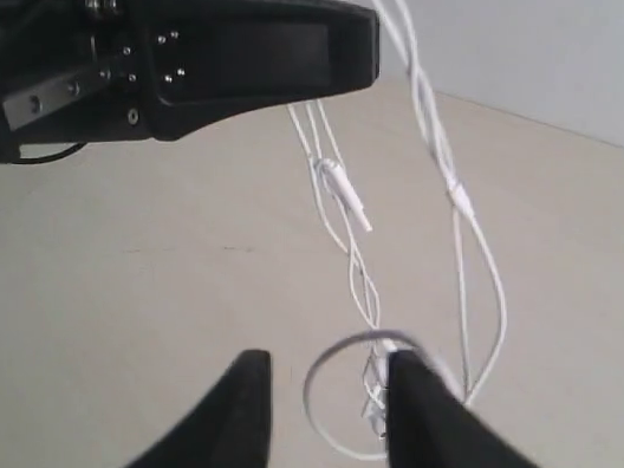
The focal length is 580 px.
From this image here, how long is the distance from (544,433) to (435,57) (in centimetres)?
49.9

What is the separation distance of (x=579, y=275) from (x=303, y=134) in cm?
40.5

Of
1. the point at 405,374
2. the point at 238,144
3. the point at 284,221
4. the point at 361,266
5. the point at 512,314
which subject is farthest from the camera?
the point at 238,144

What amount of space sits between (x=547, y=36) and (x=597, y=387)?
365 mm

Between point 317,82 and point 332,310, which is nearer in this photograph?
point 317,82

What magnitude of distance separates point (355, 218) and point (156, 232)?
24.6 centimetres

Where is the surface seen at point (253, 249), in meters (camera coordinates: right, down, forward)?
(-0.064, 0.018, 0.641)

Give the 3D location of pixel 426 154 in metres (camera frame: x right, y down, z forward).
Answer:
(0.137, -0.096, 0.696)

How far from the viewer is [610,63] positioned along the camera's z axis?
0.57m

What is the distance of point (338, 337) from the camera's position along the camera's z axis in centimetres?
52.5

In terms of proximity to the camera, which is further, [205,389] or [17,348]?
[17,348]

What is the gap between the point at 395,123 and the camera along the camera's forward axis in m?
0.76

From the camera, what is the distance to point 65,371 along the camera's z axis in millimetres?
579

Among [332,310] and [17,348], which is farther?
[17,348]

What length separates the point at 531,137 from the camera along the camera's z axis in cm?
67.0

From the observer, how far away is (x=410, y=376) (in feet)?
0.34

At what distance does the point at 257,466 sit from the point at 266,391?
0.042 feet

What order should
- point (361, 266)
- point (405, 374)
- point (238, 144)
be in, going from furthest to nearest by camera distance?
point (238, 144)
point (361, 266)
point (405, 374)

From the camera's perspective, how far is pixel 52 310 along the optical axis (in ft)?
2.14

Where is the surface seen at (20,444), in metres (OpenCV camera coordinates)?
(-0.257, 0.187, 0.528)

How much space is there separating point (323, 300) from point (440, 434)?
47.9 centimetres

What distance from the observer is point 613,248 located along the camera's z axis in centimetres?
52.4

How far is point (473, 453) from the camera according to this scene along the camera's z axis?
0.259 ft
